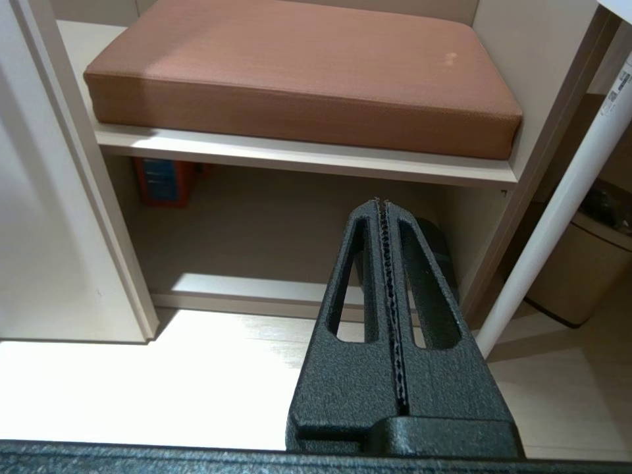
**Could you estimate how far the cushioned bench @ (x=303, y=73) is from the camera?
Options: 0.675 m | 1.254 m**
0.675 m

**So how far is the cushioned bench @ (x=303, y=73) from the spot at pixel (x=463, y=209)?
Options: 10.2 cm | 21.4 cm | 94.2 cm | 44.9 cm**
44.9 cm

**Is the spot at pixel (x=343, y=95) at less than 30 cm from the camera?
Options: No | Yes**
No

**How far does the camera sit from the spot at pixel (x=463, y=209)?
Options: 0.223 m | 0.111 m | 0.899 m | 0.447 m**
0.899 m

